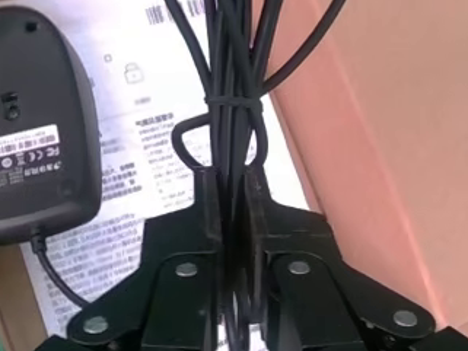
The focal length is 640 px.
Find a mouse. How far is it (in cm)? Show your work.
Position in the image: (19, 125)
Edge pixels: (7, 6), (32, 243)
Apparent size = √((32 - 7)² + (243 - 6)²) = 238 px
Real size ≈ 10.2 cm
Distance = focal length × real size / apparent size = 640 × 10.2 / 238 = 27.4 cm
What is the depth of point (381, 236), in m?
0.308
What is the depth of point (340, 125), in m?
0.309
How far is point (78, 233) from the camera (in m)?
0.293
